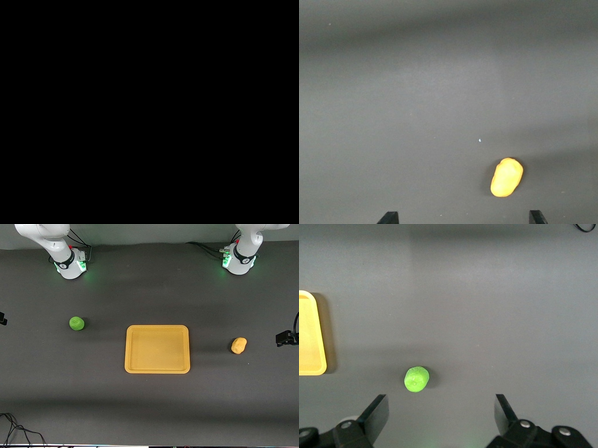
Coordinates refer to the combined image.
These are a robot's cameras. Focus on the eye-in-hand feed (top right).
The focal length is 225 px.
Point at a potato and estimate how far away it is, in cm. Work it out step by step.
Position in the image: (506, 178)
Opposite edges: (500, 197), (513, 158)
Size in the image = √((513 - 500)² + (197 - 158)²) = 41 px
Real size ≈ 9.2 cm
Depth = focal length · real size / size in the image = 225 · 9.2 / 41 = 50.5 cm
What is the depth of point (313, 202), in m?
0.576
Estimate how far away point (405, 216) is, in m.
0.571
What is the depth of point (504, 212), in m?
0.556
